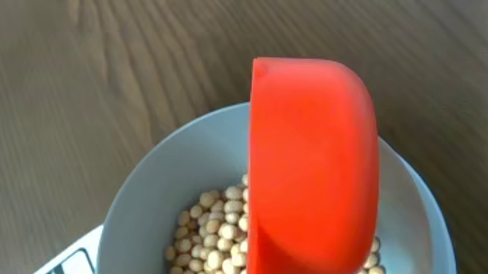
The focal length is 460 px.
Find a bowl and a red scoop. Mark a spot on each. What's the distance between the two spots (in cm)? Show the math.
Bowl: at (195, 164), depth ≈ 20.1 cm
Red scoop: at (312, 122), depth ≈ 9.6 cm
Offset in the image plane ≈ 3.6 cm
Depth offset = 20.1 - 9.6 = 10.5 cm
Total distance = sqrt(offset in the image plane^2 + depth offset^2) = sqrt(3.6^2 + 10.5^2) = 11.1 cm
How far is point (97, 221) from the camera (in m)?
0.281
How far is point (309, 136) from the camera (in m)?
0.095
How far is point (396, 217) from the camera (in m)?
0.165
